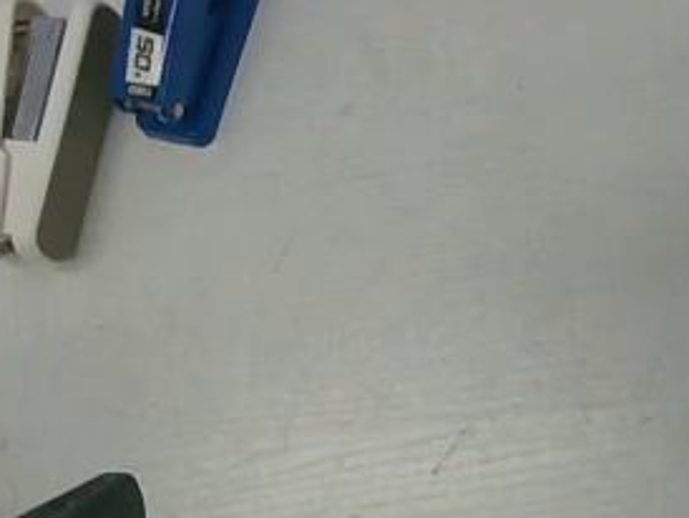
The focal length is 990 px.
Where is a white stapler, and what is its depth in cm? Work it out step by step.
Position in the image: (44, 74)
Endpoints: (23, 257), (52, 15)
Size in the image = sqrt((52 - 23)**2 + (257 - 15)**2) = 244 px
Actual size ~ 9.8 cm
Distance = focal length * actual size / size in the image = 990 * 9.8 / 244 = 39.8 cm
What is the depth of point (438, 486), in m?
0.351
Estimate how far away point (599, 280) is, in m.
0.351
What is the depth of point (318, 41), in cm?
38.6
